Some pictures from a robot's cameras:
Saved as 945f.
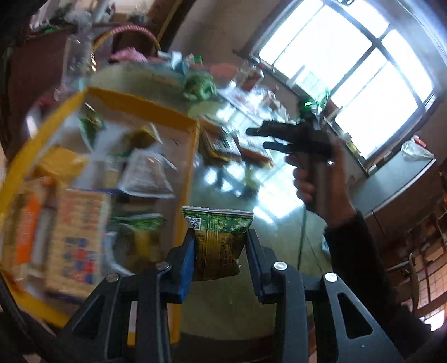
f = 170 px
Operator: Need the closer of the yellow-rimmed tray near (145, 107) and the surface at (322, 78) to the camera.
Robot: yellow-rimmed tray near (145, 107)
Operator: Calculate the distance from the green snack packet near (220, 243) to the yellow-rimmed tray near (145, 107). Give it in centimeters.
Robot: 25
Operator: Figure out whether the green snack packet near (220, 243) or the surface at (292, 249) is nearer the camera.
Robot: green snack packet near (220, 243)
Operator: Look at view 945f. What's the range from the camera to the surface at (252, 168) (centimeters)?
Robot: 39
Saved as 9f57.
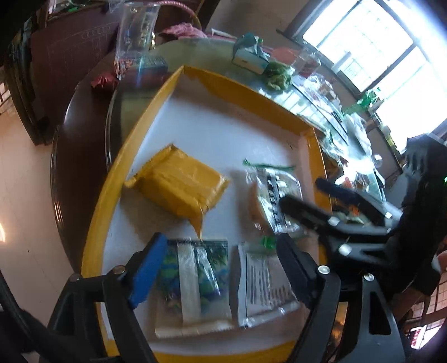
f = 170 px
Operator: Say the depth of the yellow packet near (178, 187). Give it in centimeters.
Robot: 13
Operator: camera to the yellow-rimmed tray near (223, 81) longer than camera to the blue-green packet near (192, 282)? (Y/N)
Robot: Y
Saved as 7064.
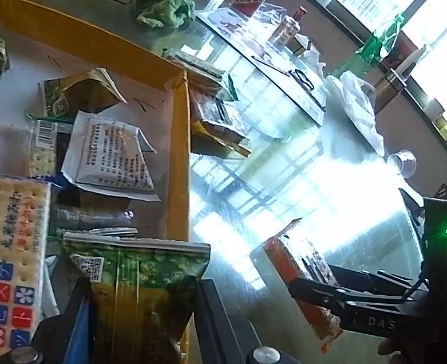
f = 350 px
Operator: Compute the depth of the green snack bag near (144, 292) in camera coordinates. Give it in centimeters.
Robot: 10
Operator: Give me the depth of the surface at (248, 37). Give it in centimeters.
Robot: 70
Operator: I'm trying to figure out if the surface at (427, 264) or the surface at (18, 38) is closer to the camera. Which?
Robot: surface at (427, 264)
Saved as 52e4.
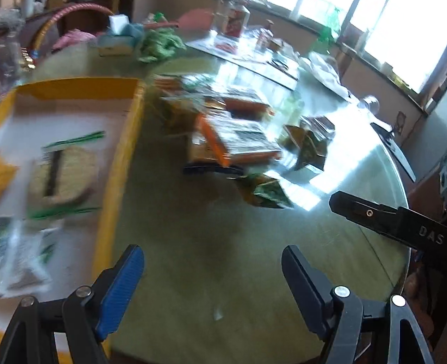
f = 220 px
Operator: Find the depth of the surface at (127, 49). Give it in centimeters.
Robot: 38
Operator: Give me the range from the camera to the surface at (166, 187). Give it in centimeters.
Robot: 25
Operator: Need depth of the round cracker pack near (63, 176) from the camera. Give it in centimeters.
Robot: 17
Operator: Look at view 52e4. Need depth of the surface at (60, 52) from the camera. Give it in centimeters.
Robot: 36
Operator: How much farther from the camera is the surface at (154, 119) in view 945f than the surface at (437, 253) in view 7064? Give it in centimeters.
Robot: 5
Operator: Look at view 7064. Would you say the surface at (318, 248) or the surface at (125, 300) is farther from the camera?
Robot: surface at (318, 248)
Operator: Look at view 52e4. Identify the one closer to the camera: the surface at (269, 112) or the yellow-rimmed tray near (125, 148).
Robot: yellow-rimmed tray near (125, 148)
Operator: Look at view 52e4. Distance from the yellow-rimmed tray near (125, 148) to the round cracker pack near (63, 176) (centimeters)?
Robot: 7
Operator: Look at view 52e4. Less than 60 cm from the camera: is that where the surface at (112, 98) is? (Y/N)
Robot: Y
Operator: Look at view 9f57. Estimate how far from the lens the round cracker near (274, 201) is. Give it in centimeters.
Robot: 18
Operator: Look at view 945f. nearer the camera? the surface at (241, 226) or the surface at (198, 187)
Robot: surface at (241, 226)
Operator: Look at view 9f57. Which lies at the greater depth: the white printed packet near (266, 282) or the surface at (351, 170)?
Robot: surface at (351, 170)
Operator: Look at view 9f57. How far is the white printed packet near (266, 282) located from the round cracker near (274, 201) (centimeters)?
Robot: 8
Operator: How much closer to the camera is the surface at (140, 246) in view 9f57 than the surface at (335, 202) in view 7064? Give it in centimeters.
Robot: 39
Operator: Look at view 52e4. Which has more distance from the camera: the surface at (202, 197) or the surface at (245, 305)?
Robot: surface at (202, 197)
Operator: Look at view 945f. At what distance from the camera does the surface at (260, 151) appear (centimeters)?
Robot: 39
